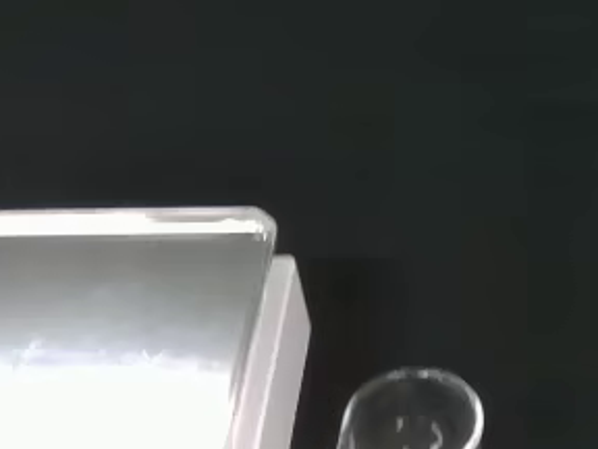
Quick check: how far is the scale at (42, 412) from the point at (219, 196)? Answer in cm. No need to be exact. 22
Tell me the distance from the viewpoint to the point at (482, 389). Answer in cm. No need to be exact. 58
which one closer to camera, the scale at (42, 412) or the point at (576, 213)? scale at (42, 412)
Which object, the point at (100, 142) or the point at (432, 240), has more distance to the camera? point at (100, 142)
I need to know which of the point at (219, 196) and the point at (495, 437) is farther from the camera. point at (219, 196)
Please report the distance between the lens and the point at (360, 246). Answer in cm. No need to be exact. 66
Estimate the distance that separates the point at (576, 213) and the point at (495, 437). Answer in cm. No need to be exact. 15
